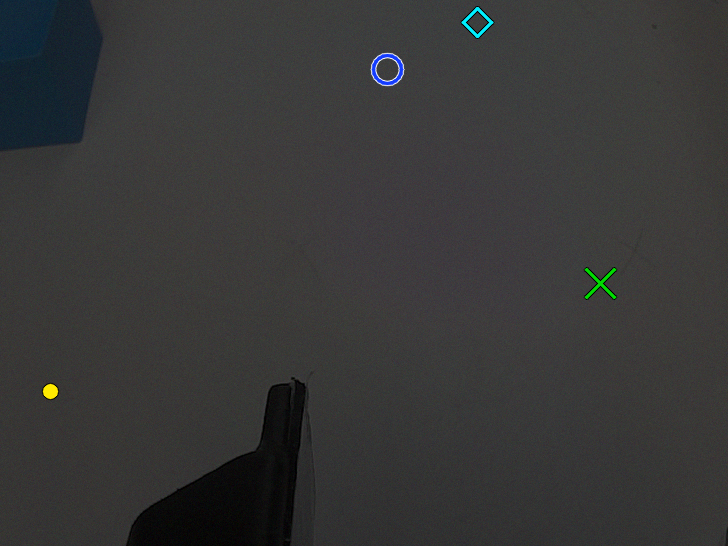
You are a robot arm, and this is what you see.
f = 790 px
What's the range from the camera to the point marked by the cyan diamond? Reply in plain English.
Depth: 28.3 cm.
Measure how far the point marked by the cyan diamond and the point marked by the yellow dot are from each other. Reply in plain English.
Approximately 20.2 cm.
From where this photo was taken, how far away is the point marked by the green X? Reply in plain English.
About 24.0 cm.
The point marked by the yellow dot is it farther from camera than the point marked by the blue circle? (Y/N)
N
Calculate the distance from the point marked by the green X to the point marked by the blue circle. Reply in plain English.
I'd say 10.6 cm.
